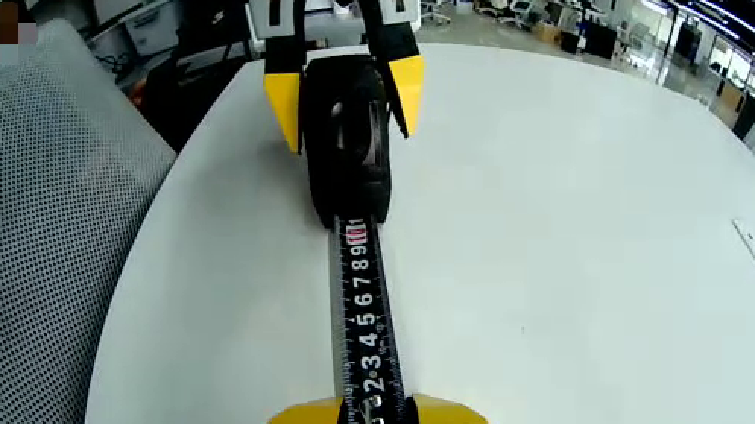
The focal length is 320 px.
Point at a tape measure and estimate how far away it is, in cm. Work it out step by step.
Location: (368, 348)
Endpoints: (341, 331), (393, 325)
Apparent size = sqrt((393 - 341)**2 + (331 - 325)**2) = 52 px
Actual size ~ 2.2 cm
Depth = focal length * actual size / apparent size = 320 * 2.2 / 52 = 13.5 cm
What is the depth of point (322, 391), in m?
0.13
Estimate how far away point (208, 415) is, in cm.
11.9
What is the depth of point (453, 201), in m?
0.20
